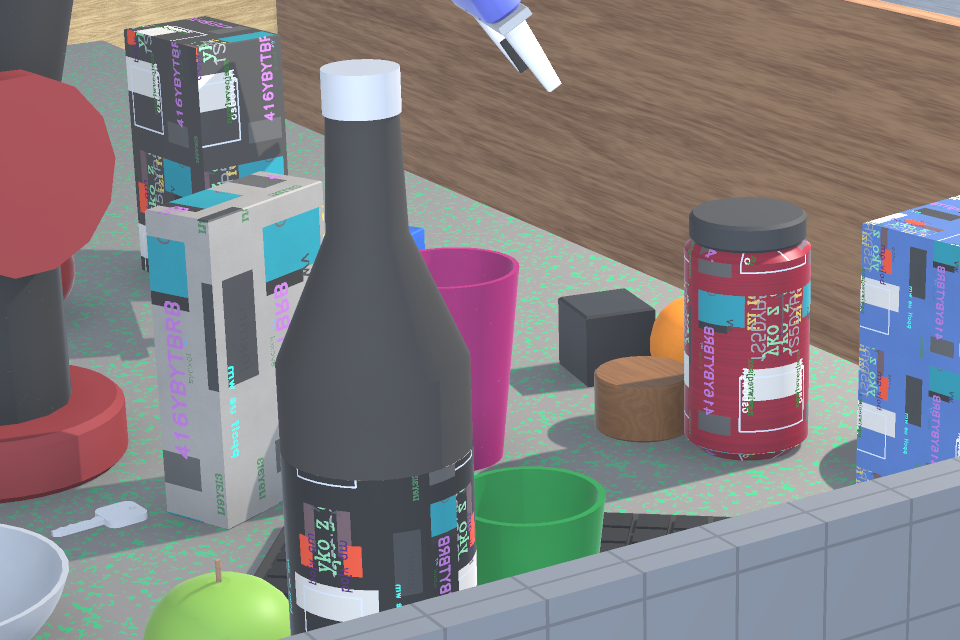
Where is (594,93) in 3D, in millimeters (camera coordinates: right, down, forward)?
(101, -200, 2044)

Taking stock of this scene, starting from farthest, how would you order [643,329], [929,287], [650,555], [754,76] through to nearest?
1. [754,76]
2. [643,329]
3. [929,287]
4. [650,555]

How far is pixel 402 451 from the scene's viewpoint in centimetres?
87.7

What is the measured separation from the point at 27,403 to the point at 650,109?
82.8 centimetres

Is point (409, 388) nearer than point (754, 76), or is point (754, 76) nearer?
point (409, 388)

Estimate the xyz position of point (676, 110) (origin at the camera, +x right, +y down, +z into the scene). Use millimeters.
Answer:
(164, -175, 1937)

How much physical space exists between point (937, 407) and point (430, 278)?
219mm

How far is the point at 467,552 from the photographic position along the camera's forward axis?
912 millimetres

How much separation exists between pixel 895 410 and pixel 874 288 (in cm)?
5.2

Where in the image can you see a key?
(107, 518)

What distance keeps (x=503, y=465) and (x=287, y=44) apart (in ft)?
4.490

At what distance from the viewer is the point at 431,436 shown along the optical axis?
881mm

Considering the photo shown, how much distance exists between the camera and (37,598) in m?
1.098

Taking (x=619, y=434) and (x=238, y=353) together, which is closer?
(x=238, y=353)

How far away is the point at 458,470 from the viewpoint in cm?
89.7

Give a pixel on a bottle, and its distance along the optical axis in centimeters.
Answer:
[372, 386], 86.8 centimeters

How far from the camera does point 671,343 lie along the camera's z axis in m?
1.368

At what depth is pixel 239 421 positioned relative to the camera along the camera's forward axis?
1.209 metres

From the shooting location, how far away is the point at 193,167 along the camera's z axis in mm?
1580
